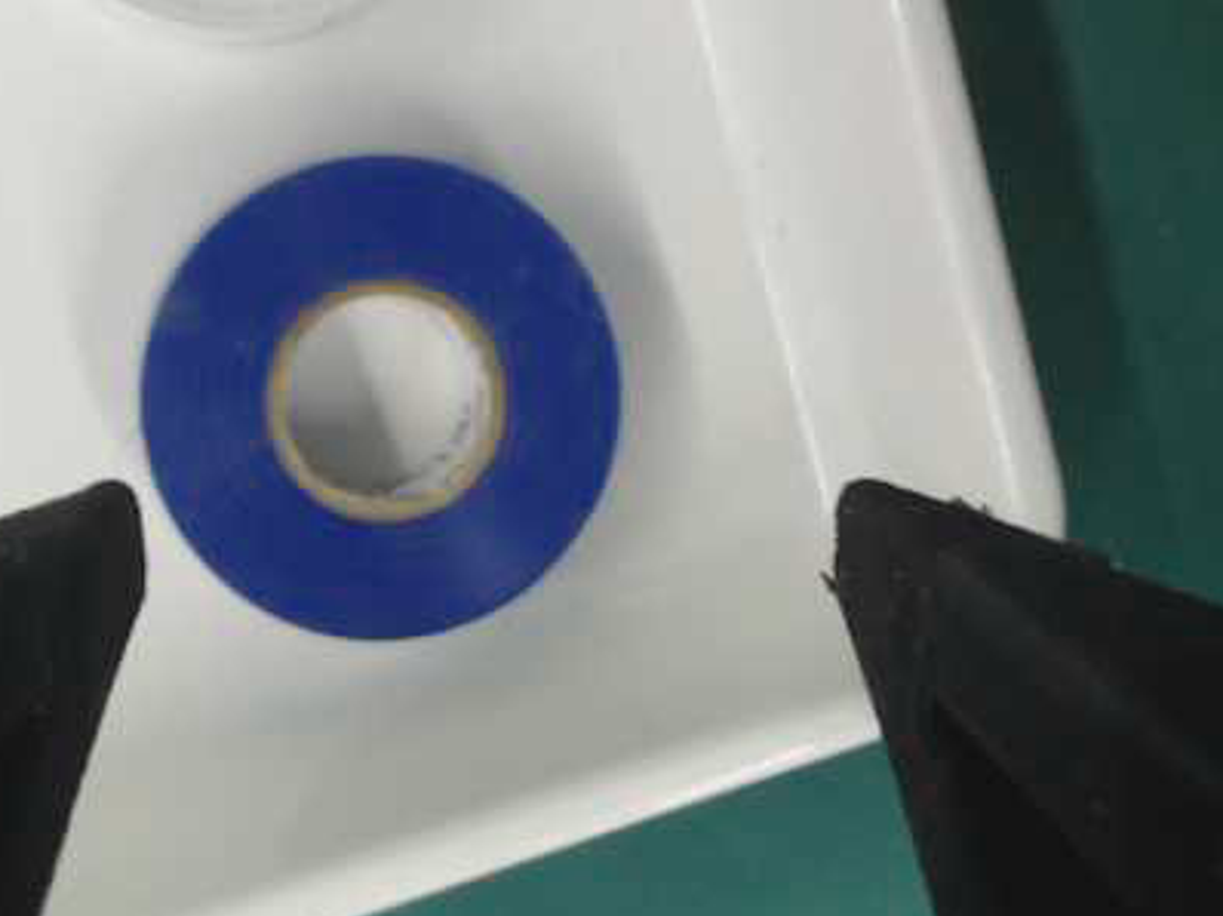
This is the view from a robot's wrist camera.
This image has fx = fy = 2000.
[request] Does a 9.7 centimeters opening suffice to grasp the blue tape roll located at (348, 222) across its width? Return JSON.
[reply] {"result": true}
